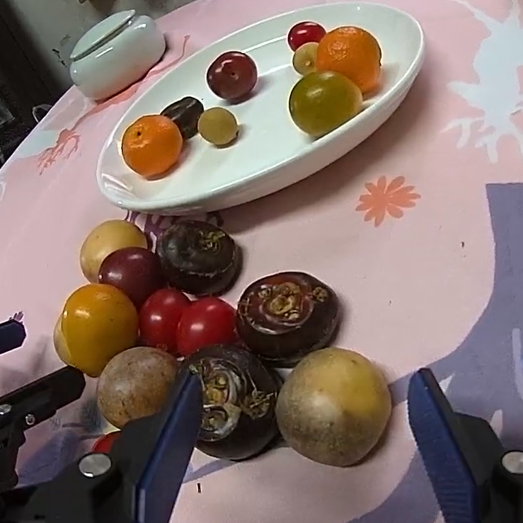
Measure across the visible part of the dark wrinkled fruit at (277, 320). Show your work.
True size ≈ 4.1 cm
Endpoints: (243, 341), (331, 289)
Size in the image = √((331 − 243)² + (341 − 289)²) = 102 px
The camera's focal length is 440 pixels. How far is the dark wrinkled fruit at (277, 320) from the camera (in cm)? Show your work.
Depth = focal length × true size / size in the image = 440 × 4.1 / 102 = 17.7 cm
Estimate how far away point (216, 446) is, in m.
0.151
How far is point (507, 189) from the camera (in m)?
0.190
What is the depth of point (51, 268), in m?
0.308
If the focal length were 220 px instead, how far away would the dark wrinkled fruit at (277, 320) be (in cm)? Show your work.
Depth = focal length × true size / size in the image = 220 × 4.1 / 102 = 8.8 cm
